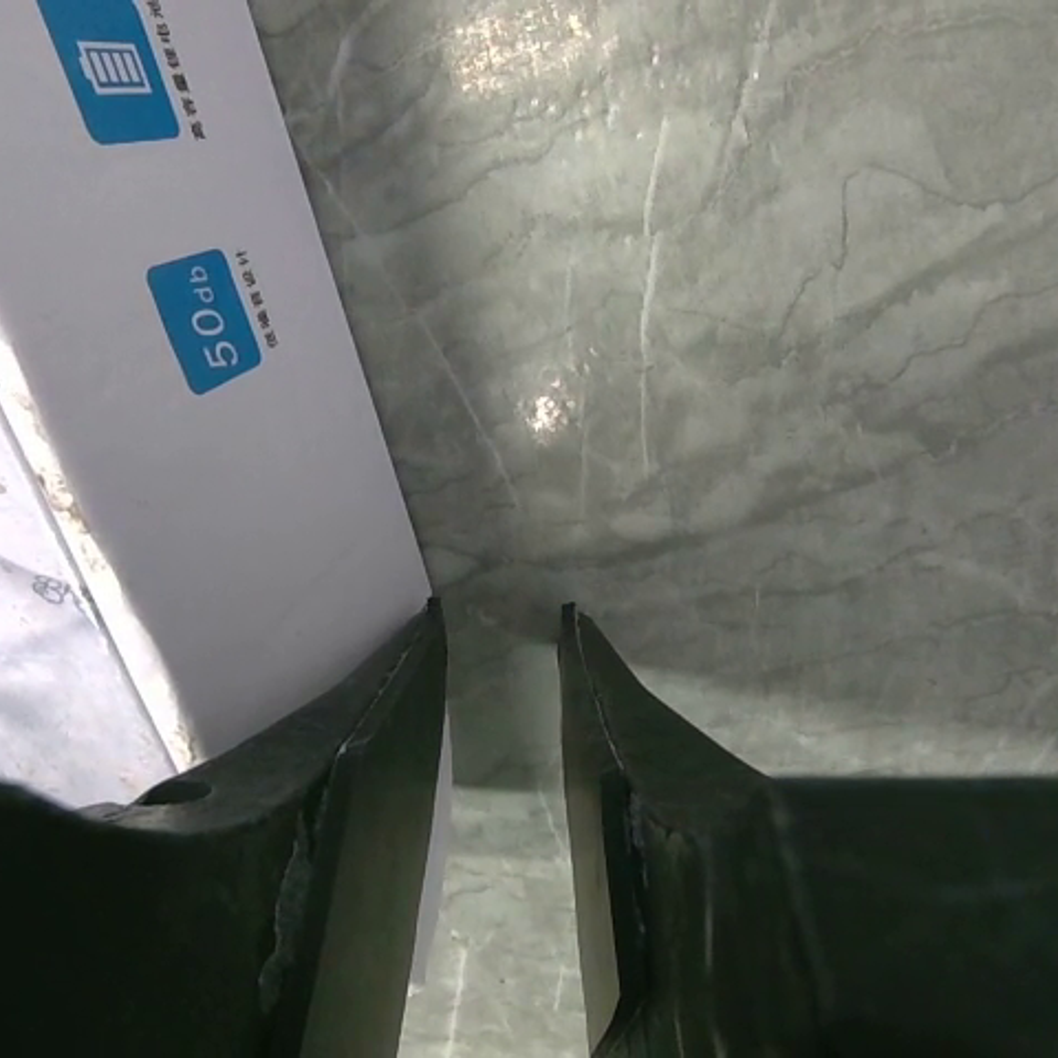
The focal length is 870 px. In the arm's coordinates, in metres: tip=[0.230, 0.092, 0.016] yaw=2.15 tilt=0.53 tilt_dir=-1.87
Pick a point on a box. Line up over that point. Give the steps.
Box: pixel (84, 159)
Spot straight below the gripper: (515, 611)
Error right in the picture: about -0.034 m
Error up in the picture: about 0.077 m
Picture right, in the arm's axes = (cos(yaw), sin(yaw)) = (cos(2.15), sin(2.15)) = (-0.547, 0.837)
Picture up, in the arm's axes = (-sin(yaw), cos(yaw)) = (-0.837, -0.547)
Move = error right * picture right + error up * picture up = -0.034 * (-0.547, 0.837) + 0.077 * (-0.837, -0.547) = (-0.046, -0.071) m
Target = tip + move = (0.230, 0.092) + (-0.046, -0.071) = (0.184, 0.021) m
Length of the move = sqrt((-0.046)^2 + (-0.071)^2) = 0.085 m
Lined up before moving (within 0.02 m)? 0.085 >= 0.02, so no
